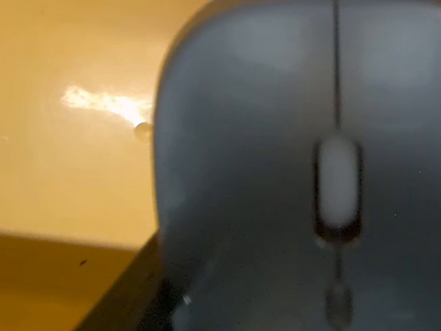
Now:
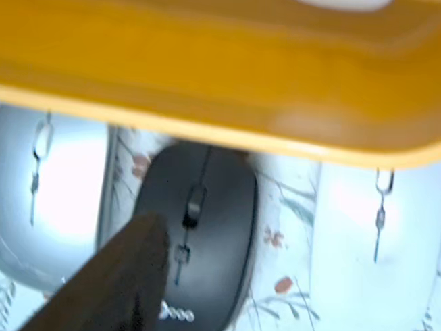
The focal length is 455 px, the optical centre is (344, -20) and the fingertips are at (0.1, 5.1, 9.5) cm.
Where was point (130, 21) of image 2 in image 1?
[25, 327]
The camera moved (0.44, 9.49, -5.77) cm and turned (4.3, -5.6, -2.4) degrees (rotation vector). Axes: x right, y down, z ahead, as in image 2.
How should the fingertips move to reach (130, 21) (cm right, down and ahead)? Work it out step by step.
Match in image 1: (25, 327)
Lens distortion: small
Corrected for the turn = (25, 327) rotated by (-4.3, 5.6, 2.4) degrees = (56, 346)
Parallax in y = 346 − 21 = 325 px
Pixels from centre = 346 − (-20) = 366 px
Depth = (focal length × move down − pixels from centre × move ahead) / parallax = (455 × 9.49 − 366 × (-5.77)) / 325 = (4317.95 − (-2111.82)) / 325 = 6429.77 / 325 = 19.8 cm
Right of the camera = (x − centre x) × depth / focal length = (130 − 344) × 19.8 / 455 = -9.3 cm
Down from the camera = (y − centre y) × depth / focal length = (21 − (-20)) × 19.8 / 455 = 1.8 cm
From the fingertips = (right, down, depth) − fingertips = (-9.3, 1.8, 19.8) − (0.1, 5.1, 9.5) = (-9.4, -3.3, 10.3) cm
Between the fingers? no
